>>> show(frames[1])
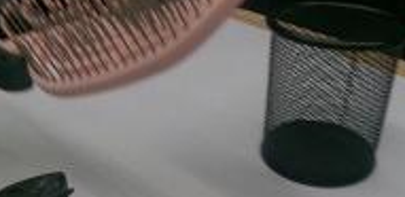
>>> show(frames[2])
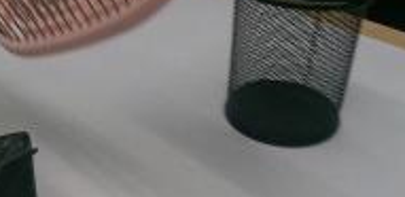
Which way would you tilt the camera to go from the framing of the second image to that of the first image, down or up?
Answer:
Up
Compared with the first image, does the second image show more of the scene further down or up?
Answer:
Down
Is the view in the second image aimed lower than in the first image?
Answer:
Yes
